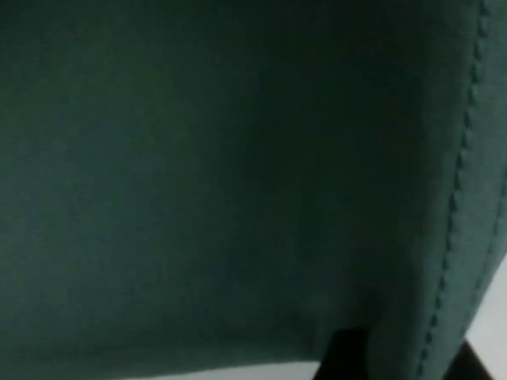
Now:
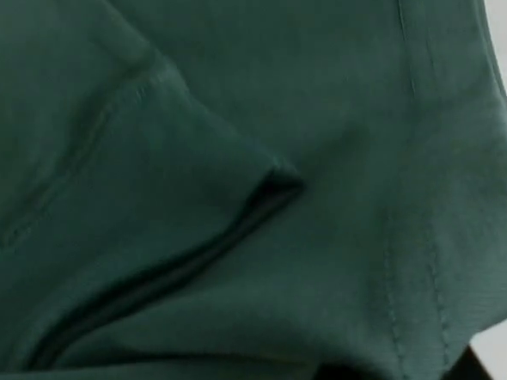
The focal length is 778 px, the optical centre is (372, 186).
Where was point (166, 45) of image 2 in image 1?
out of view
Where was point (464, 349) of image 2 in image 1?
on the gripper
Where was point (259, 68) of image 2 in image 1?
out of view
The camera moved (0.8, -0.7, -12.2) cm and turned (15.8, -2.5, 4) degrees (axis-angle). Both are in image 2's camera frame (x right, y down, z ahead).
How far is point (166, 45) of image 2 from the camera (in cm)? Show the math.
In image 1: out of view, so can't triangulate
Depth by eye ≈ 21.8 cm
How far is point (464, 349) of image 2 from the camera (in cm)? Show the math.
In image 1: it moves with the camera, so can't triangulate
Depth by eye ≈ 10.7 cm
